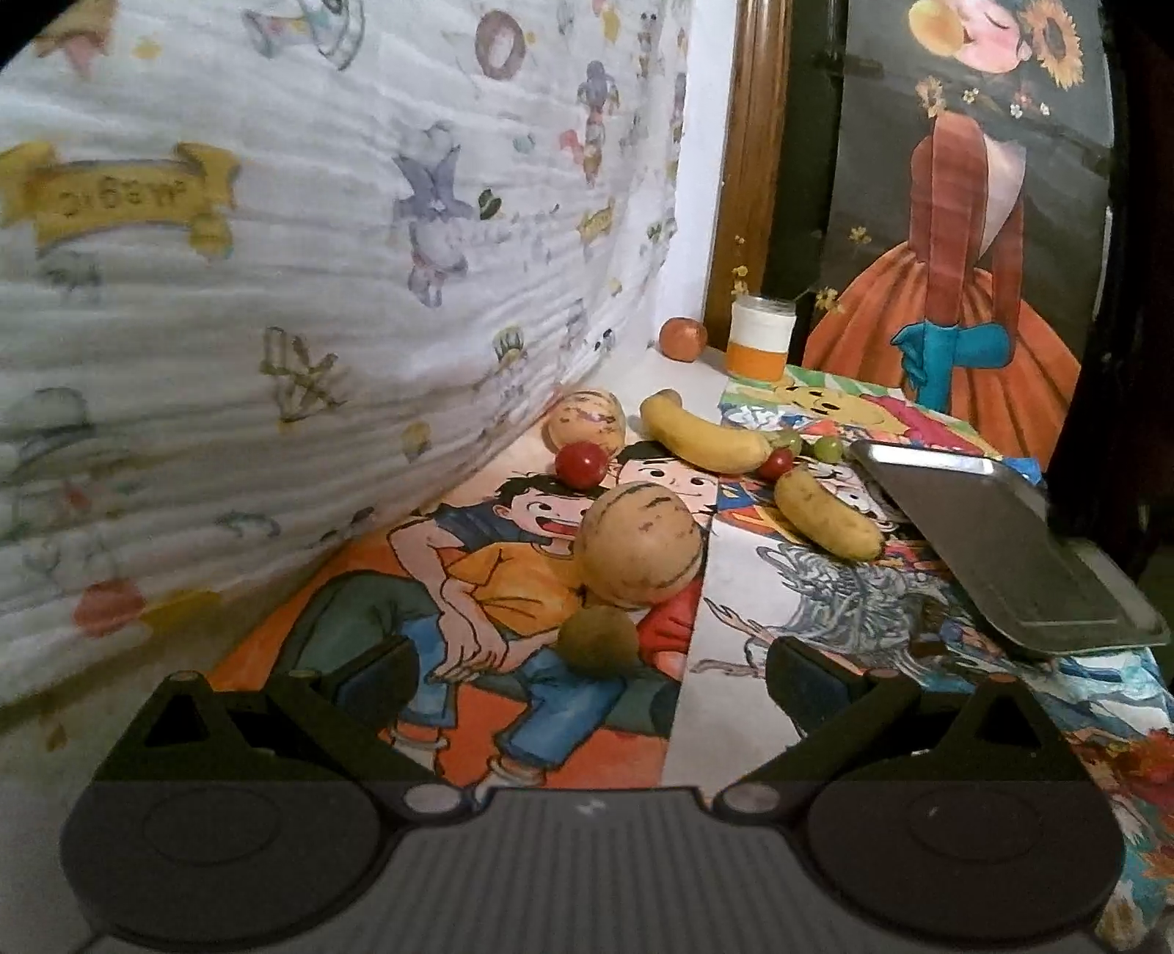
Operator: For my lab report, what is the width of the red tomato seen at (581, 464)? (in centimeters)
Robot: 3.1 centimeters
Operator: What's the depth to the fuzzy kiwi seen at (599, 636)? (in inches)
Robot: 7.2 inches
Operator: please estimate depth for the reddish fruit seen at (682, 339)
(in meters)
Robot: 0.678 meters
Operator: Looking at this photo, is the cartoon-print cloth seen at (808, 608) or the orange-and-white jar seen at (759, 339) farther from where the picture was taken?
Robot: the orange-and-white jar
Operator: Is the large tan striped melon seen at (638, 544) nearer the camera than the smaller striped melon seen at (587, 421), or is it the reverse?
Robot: the large tan striped melon
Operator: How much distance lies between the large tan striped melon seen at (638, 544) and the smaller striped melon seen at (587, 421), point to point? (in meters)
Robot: 0.151 meters
